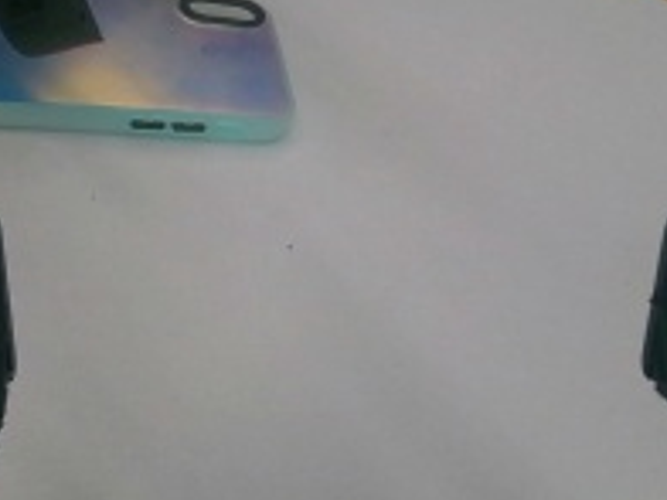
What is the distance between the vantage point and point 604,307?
0.24m

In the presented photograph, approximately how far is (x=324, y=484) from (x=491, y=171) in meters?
0.14

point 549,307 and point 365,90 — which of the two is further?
point 365,90

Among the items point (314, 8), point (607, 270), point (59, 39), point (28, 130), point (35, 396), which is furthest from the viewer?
point (314, 8)

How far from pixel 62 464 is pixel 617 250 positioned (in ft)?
0.62

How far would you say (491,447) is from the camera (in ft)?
0.65

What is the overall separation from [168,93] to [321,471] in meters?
0.13

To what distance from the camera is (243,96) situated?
248mm

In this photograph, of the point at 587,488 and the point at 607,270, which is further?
the point at 607,270

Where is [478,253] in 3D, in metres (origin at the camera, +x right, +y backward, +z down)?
(0.045, -0.241, 0.001)

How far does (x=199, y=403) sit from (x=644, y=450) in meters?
0.12

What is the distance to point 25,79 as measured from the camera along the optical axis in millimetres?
224

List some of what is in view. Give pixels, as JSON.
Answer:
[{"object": "case", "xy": [52, 62]}]

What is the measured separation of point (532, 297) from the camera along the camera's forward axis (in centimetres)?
23.6

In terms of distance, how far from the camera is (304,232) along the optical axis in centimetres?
22.7

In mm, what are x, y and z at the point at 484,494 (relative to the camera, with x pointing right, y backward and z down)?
(36, -189, 60)

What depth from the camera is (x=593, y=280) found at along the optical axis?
24.7 cm

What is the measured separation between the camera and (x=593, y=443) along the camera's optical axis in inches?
8.19
